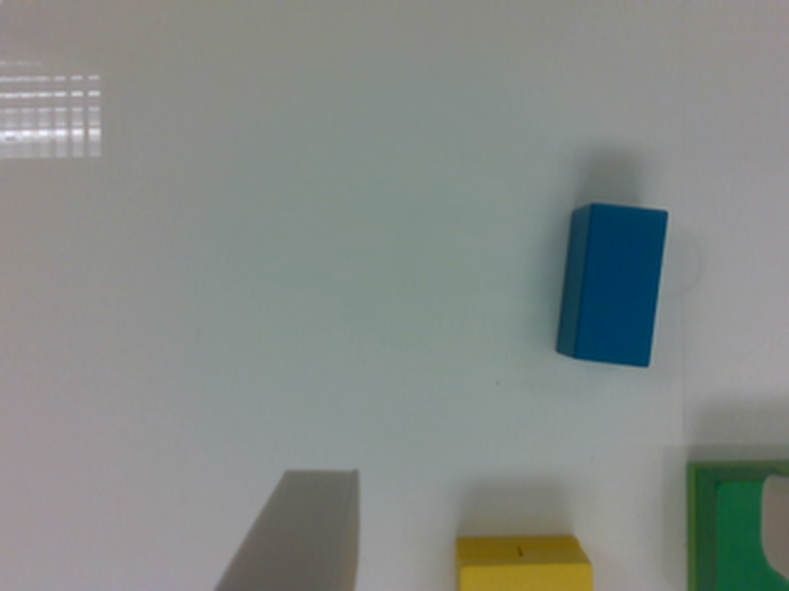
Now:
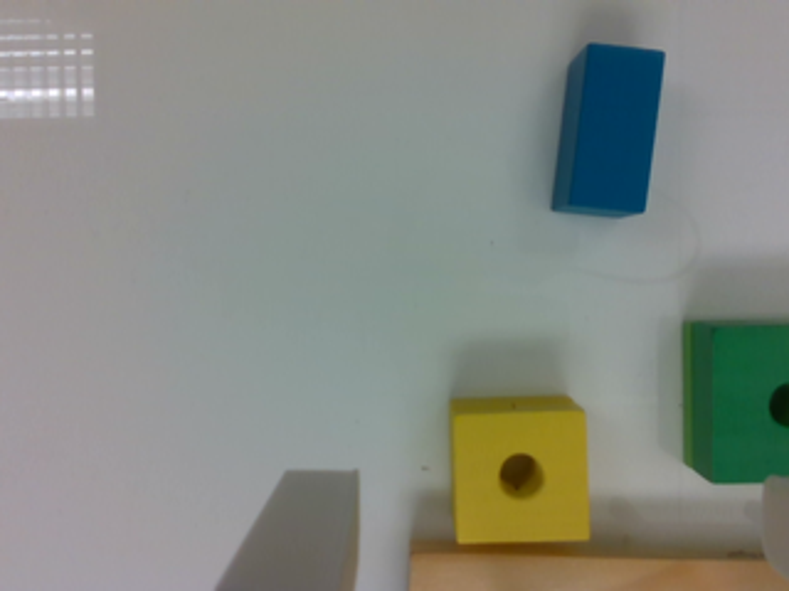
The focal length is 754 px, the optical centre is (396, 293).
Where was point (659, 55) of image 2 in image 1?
[662, 215]
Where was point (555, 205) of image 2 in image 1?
[560, 349]
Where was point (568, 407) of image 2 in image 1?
[575, 558]
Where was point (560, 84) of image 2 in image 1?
[565, 231]
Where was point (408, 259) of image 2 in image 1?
[415, 400]
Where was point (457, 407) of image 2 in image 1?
[464, 552]
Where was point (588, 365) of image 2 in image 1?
[593, 505]
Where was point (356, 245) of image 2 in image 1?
[364, 385]
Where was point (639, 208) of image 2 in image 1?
[644, 363]
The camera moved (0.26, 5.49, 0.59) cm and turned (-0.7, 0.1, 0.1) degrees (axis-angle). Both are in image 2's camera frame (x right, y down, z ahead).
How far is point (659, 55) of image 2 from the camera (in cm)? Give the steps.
Match in image 1: (662, 215)
Lens distortion: small
Without the rotation = (662, 215) rotated by (0.7, -0.1, -0.1) degrees = (661, 205)
Disparity in y = 205 - 55 = 150 px
Pixels from centre = 205 - 293 = -88 px
Depth = (focal length × move down - pixels from centre × move ahead) / disparity = (754 × 5.49 - (-88) × 0.59) / 150 = (4139.46 - (-51.92)) / 150 = 4191.38 / 150 = 27.9 cm
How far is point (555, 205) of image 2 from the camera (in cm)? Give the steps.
Match in image 1: (560, 349)
Lens distortion: small
Without the rotation = (560, 349) rotated by (0.7, -0.1, -0.1) degrees = (559, 339)
Disparity in y = 339 - 205 = 134 px
Pixels from centre = 339 - 293 = 46 px
Depth = (focal length × move down - pixels from centre × move ahead) / disparity = (754 × 5.49 - 46 × 0.59) / 134 = (4139.46 - 27.14) / 134 = 4112.32 / 134 = 30.7 cm
